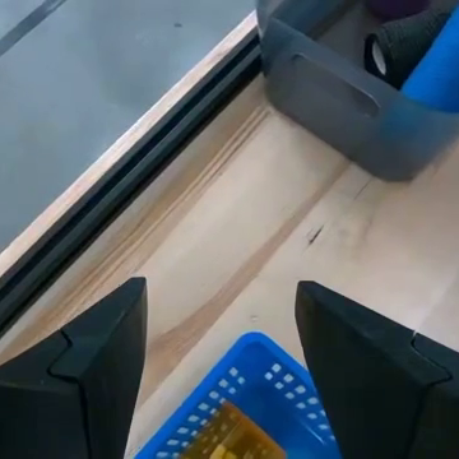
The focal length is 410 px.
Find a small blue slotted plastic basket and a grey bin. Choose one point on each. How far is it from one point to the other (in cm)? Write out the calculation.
Small blue slotted plastic basket: at (259, 378), depth ~ 21.7 cm
Grey bin: at (392, 134), depth ~ 22.2 cm
Gap in the image plane ~ 14.9 cm
Depth gap = 22.2 - 21.7 = 0.5 cm
Distance = sqrt(gap in the image plane**2 + depth gap**2) = sqrt(14.9**2 + 0.5**2) = 14.9 cm
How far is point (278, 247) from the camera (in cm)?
25.9
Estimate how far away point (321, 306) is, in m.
0.090
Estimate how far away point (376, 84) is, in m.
0.201
